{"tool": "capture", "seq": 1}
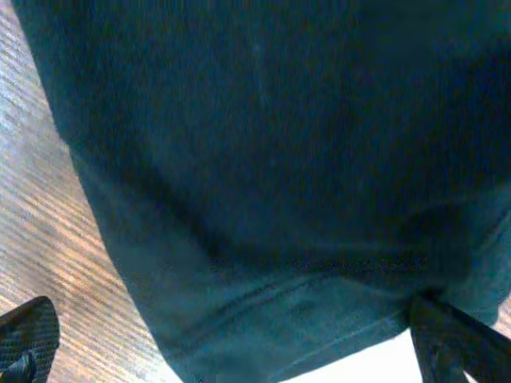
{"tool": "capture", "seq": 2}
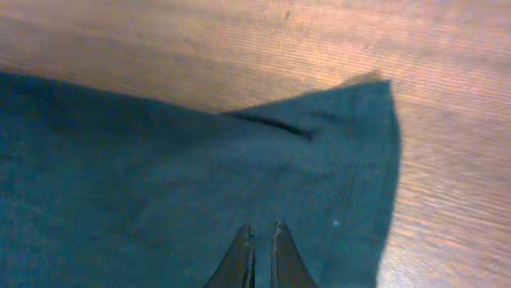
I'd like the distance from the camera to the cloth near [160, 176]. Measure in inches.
7.9 inches
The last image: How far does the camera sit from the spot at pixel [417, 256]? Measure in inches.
6.9 inches
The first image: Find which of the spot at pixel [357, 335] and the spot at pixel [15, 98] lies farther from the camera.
the spot at pixel [357, 335]
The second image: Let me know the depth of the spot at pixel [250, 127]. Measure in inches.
7.8 inches
